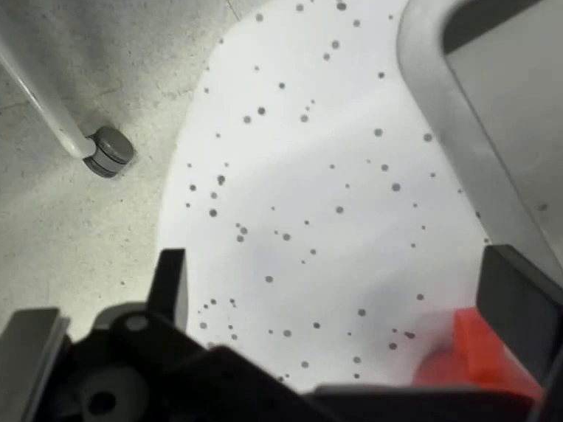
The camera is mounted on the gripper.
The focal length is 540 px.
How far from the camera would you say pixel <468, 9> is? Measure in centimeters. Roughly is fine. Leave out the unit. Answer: 20
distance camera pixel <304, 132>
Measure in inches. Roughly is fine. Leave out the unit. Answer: 8
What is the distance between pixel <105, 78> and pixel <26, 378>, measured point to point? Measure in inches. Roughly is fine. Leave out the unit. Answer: 30
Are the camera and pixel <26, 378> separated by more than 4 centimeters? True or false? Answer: true
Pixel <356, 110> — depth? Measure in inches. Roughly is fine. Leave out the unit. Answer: 8
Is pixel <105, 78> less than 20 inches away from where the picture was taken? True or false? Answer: false
